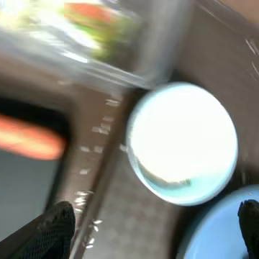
right shift needed to reach the orange carrot seen at [6, 129]?
a. Yes b. No
b
How far must the jaws travel forward to reach the level of the white bowl seen at [181, 145]?
a. 163 mm b. 344 mm c. 726 mm d. 1533 mm
a
Where does the white bowl seen at [181, 145] sit, left or right, with respect to the gripper?
a. left b. right
b
Distance from the jaw tips to the orange carrot seen at [6, 129] along the approach axis?
a. 175 mm b. 111 mm
b
